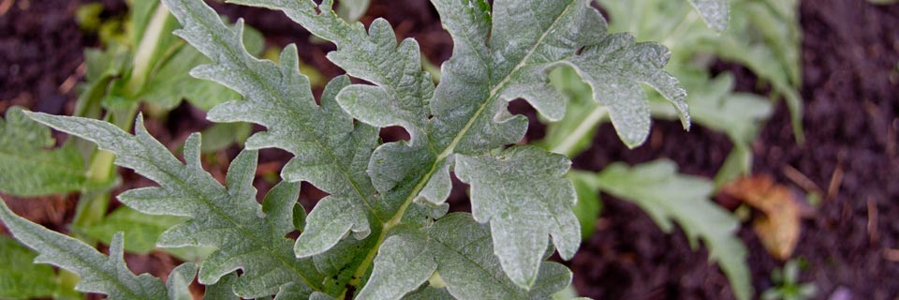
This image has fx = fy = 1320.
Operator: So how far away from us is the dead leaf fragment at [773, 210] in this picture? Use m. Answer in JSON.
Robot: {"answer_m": 0.995}
